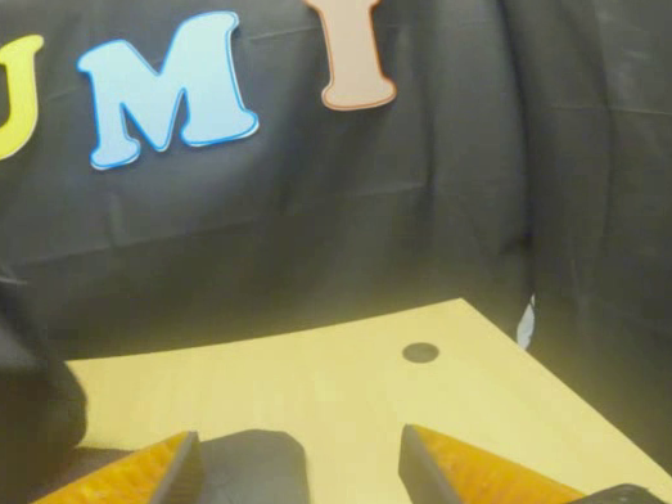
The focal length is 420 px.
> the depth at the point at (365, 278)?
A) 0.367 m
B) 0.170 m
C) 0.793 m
C)
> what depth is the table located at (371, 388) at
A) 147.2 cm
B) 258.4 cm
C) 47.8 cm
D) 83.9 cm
C)
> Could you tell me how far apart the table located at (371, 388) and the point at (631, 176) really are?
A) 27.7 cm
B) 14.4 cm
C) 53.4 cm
C)
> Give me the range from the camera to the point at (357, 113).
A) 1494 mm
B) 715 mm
B)
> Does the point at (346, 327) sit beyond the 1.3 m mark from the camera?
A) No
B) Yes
A)
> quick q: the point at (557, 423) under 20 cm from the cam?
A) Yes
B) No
B)
